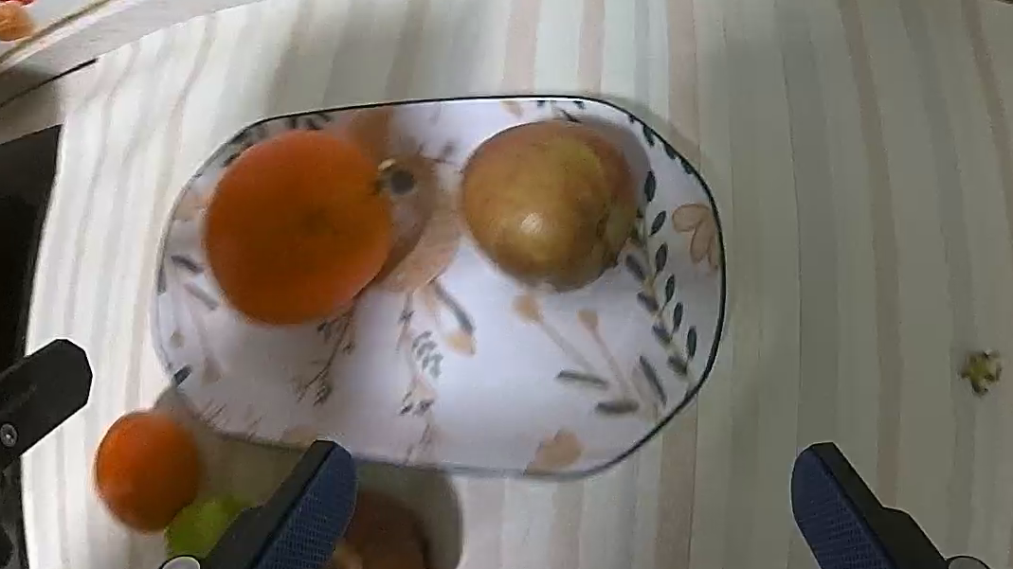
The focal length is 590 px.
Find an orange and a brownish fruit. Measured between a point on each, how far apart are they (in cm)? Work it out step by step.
Orange: pixel (298, 214), depth ≈ 19.5 cm
Brownish fruit: pixel (546, 193), depth ≈ 19.6 cm
Gap in the image plane ≈ 9.0 cm
Depth gap = 19.6 - 19.5 = 0.1 cm
Straight-line distance = √(gap in the image plane² + depth gap²) = √(9.0² + 0.1²) = 9.0 cm
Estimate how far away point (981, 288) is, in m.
0.235
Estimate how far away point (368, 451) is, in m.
0.227
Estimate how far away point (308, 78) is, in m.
0.297
